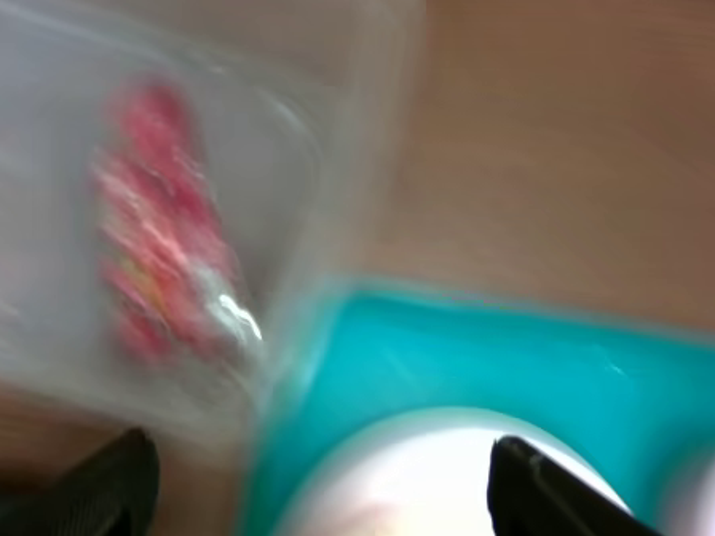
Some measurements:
I need the actual distance from the spot at pixel (672,281) to the spot at pixel (32,346), not the on-screen one.
A: 0.16 meters
B: 0.34 meters
B: 0.34 meters
depth from camera for the spot at pixel (672,281)
A: 0.30 meters
B: 0.49 meters
A: 0.30 meters
Where along the depth axis is the spot at pixel (32,346), counting from the camera?
A: 0.45 meters
B: 0.24 meters
C: 0.87 meters
B: 0.24 meters
Camera-to-spot at pixel (608,453) range?
A: 0.56 meters
B: 1.16 meters
C: 0.27 meters
D: 0.13 meters
C: 0.27 meters
Of the spot at pixel (157,396) and the spot at pixel (548,517), which one is farther from the camera?
A: the spot at pixel (157,396)
B: the spot at pixel (548,517)
A: the spot at pixel (157,396)
Estimate the distance between the camera and the spot at pixel (34,310).
A: 0.49 meters
B: 0.12 meters
C: 0.24 meters
D: 0.06 meters
C: 0.24 meters
What distance is the spot at pixel (393,391) from the camera at?
A: 0.26 meters
B: 0.54 meters
A: 0.26 meters
